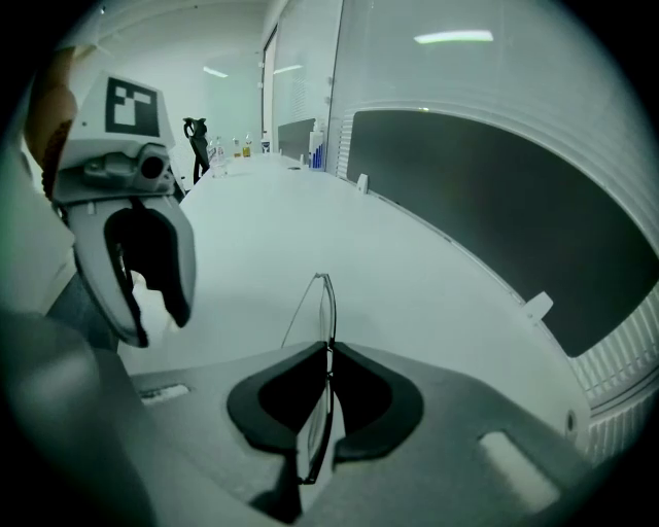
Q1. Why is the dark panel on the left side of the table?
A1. It's not on the left, the big dark panel is on the right side.

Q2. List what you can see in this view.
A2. Two grippers, a pair of glasses, a long white table, some bottles at the far end, and a dark panel on the right.

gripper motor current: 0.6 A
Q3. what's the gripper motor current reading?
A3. The gripper motor current reads 0.6 A.

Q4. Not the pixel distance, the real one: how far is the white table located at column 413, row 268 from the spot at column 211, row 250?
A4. about 32.0 cm

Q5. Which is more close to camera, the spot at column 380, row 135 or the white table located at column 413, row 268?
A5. the white table located at column 413, row 268

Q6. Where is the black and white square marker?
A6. on the other gripper at left

